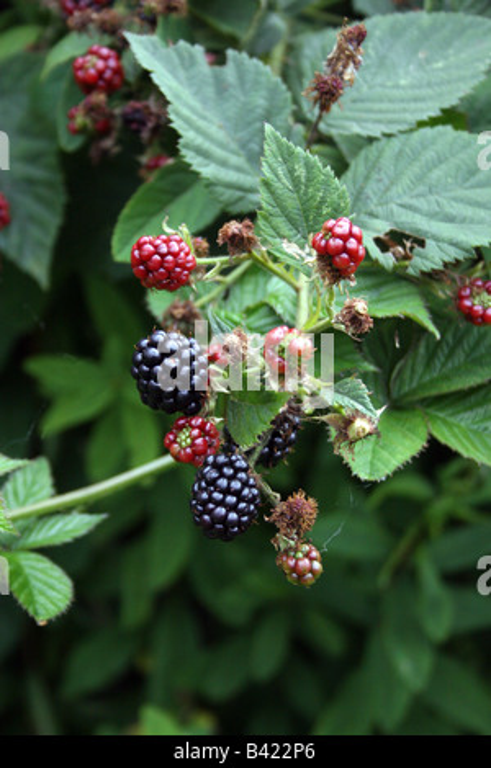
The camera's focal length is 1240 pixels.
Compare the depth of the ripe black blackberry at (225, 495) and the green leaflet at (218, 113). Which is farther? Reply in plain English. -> It would be the green leaflet.
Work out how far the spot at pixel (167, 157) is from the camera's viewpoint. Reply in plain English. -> 0.378 meters, roughly.
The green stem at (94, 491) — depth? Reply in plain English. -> About 0.347 meters.
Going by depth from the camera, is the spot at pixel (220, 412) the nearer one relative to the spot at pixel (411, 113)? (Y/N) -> Y
